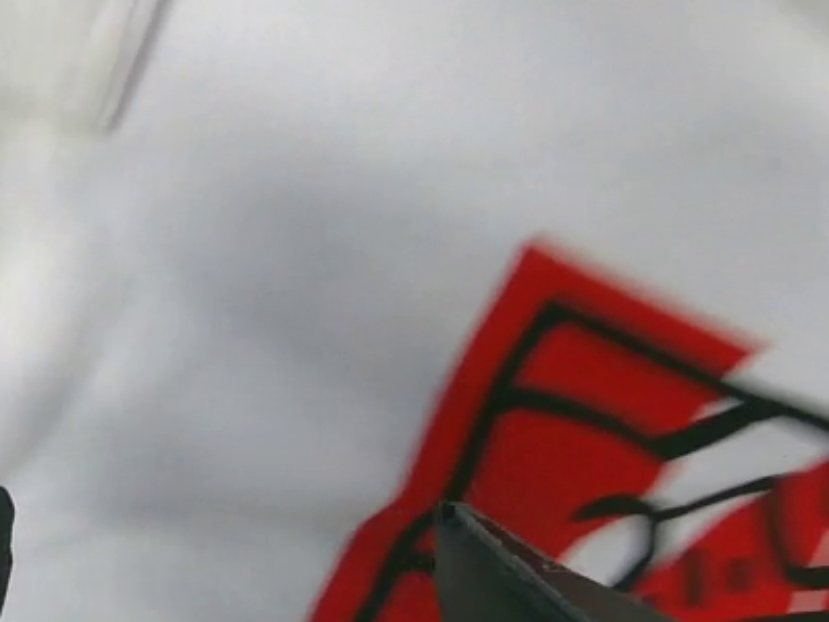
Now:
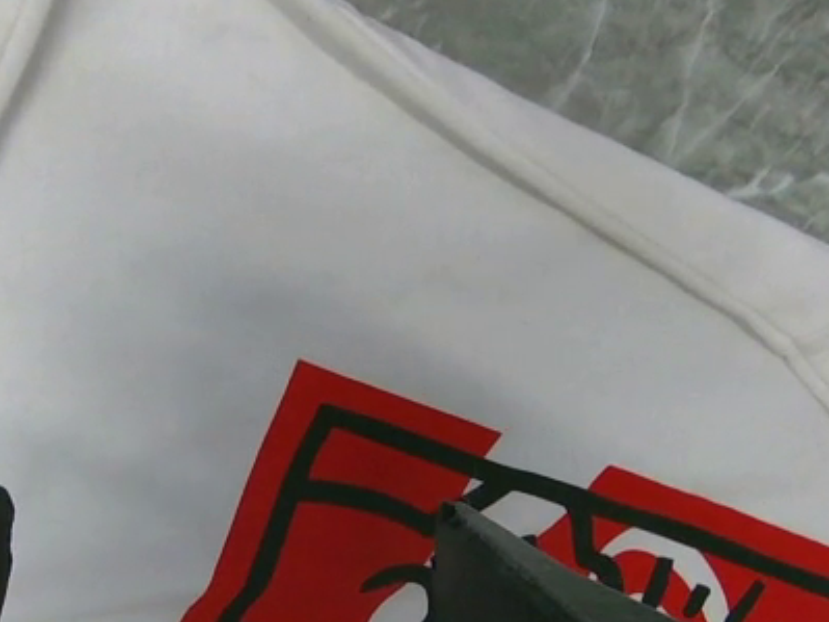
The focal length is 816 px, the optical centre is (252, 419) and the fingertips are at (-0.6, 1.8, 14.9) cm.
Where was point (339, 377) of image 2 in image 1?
[573, 265]
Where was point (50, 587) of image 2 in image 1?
[206, 487]
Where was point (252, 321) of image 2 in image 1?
[484, 180]
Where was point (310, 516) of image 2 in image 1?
[515, 430]
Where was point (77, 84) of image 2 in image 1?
out of view
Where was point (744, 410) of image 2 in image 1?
out of view
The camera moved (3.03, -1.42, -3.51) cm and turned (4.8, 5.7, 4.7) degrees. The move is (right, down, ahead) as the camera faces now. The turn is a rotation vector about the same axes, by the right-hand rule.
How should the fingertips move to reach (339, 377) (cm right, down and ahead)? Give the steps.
Match in image 1: (573, 265)
Lens distortion: small
Corrected for the turn = (573, 265) rotated by (-4.8, -5.7, -4.7) degrees = (469, 317)
Shift in x = 469 - 339 = 130 px
Pixels from centre = 469 - 252 = 217 px
Depth = (focal length * move right - pixels from centre * move ahead) / shift = (816 * 3.03 - 217 * (-3.51)) / 130 = (2472.48 - (-761.67)) / 130 = 3234.15 / 130 = 24.9 cm
Right of the camera = (x - centre x) * depth / focal length = (339 - 252) * 24.9 / 816 = 2.7 cm
Down from the camera = (y - centre y) * depth / focal length = (377 - 419) * 24.9 / 816 = -1.3 cm
From the fingertips = (right, down, depth) - fingertips = (2.7, -1.3, 24.9) - (-0.6, 1.8, 14.9) = (3.3, -3.1, 10.0) cm
Between the fingers? no
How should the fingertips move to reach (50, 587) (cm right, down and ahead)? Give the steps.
Match in image 1: (206, 487)
Lens distortion: small
Corrected for the turn = (206, 487) rotated by (-4.8, -5.7, -4.7) degrees = (132, 565)
Shift in x = 132 - 50 = 82 px
Pixels from centre = 132 - 252 = -120 px
Depth = (focal length * move right - pixels from centre * move ahead) / shift = (816 * 3.03 - (-120) * (-3.51)) / 82 = (2472.48 - 421.2) / 82 = 2051.28 / 82 = 25.0 cm
Right of the camera = (x - centre x) * depth / focal length = (50 - 252) * 25.0 / 816 = -6.2 cm
Down from the camera = (y - centre y) * depth / focal length = (587 - 419) * 25.0 / 816 = 5.1 cm
From the fingertips = (right, down, depth) - fingertips = (-6.2, 5.1, 25.0) - (-0.6, 1.8, 14.9) = (-5.6, 3.3, 10.1) cm
Between the fingers? no
